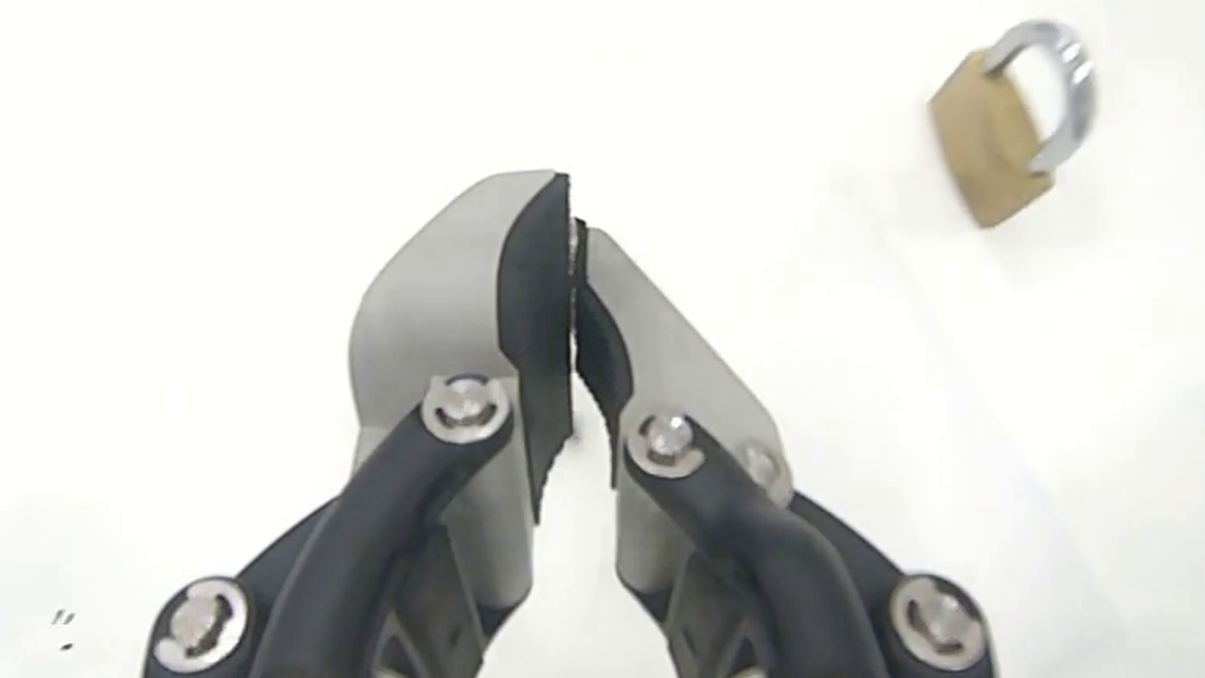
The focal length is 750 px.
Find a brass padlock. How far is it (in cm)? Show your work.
Position in the image: (1001, 164)
Opposite edges: (979, 51), (1053, 171)
Apparent span = √((1053 - 979)² + (171 - 51)²) = 141 px
True span ≈ 4.0 cm
Distance = focal length · true span / apparent span = 750 · 4.0 / 141 = 21.3 cm
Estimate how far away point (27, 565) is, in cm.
21.1
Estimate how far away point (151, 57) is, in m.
0.257
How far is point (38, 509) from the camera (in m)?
0.216
